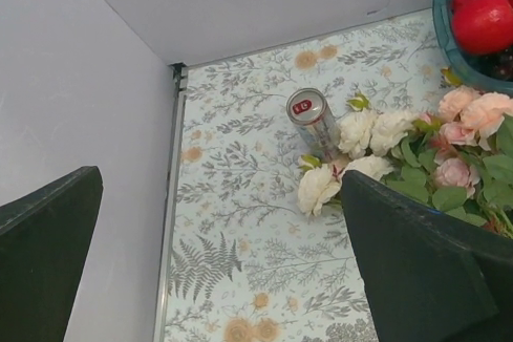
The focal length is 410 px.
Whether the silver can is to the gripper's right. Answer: yep
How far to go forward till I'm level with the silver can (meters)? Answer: ~0.272 meters
